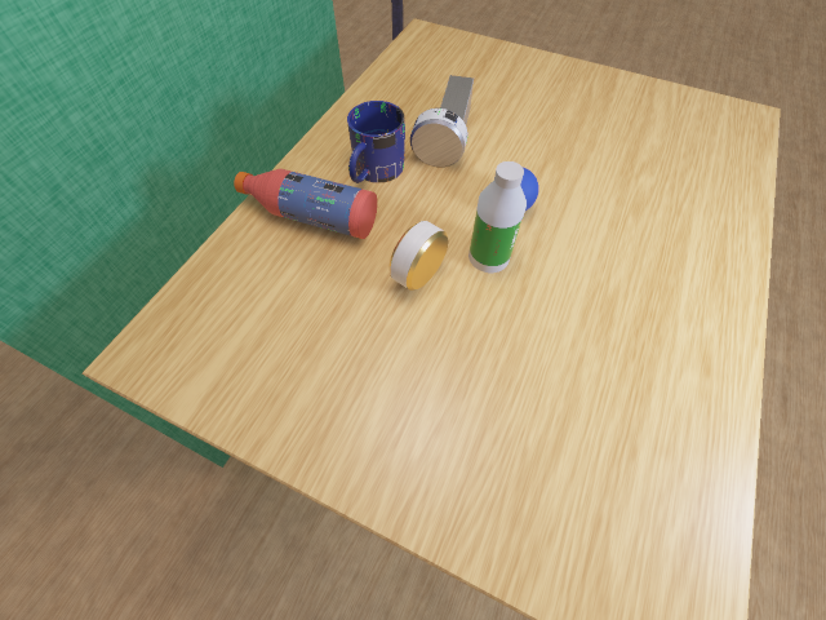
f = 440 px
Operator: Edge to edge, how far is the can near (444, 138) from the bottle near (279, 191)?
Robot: 0.12 meters.
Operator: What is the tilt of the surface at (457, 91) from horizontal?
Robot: 0 degrees.
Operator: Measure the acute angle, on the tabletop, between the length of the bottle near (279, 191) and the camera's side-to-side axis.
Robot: 19 degrees.
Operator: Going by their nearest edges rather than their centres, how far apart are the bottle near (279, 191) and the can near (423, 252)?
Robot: 0.07 meters.
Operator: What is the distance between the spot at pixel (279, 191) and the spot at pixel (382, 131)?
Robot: 0.21 meters.
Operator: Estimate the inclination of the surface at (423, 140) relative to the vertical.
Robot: 0 degrees.
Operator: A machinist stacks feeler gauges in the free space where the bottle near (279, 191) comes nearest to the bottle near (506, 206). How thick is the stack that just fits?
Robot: 0.14 meters.
